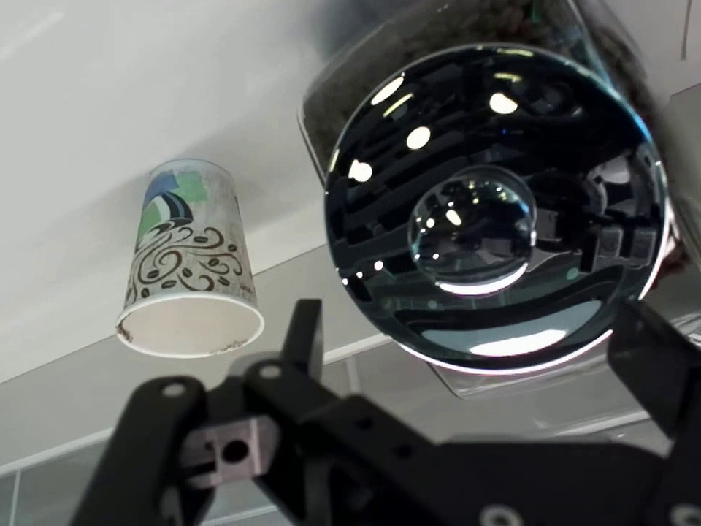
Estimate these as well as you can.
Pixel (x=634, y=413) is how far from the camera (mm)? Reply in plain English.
334 mm from the camera.
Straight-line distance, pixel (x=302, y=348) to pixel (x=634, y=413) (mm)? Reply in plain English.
About 290 mm.
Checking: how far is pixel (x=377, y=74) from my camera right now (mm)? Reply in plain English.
Pixel (x=377, y=74) sits about 236 mm away.
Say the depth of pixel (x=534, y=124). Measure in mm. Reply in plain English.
It's roughly 185 mm from the lens.
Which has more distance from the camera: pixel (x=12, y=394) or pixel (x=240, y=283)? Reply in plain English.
Pixel (x=12, y=394) is the more distant one.
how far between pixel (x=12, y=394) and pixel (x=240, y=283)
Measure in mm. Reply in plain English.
Straight line: 452 mm.
